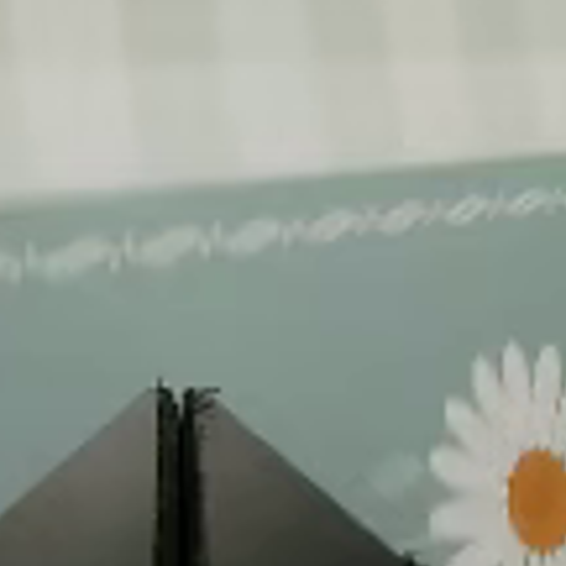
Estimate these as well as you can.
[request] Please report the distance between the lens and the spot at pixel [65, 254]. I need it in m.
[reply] 0.386 m.
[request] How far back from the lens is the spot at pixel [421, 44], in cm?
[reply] 48.7 cm.
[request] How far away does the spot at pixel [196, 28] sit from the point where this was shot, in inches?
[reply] 16.6 in.
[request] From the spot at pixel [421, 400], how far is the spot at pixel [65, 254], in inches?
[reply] 6.1 in.
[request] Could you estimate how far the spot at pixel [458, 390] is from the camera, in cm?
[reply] 48.3 cm.
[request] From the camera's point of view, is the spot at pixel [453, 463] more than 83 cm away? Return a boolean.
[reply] False
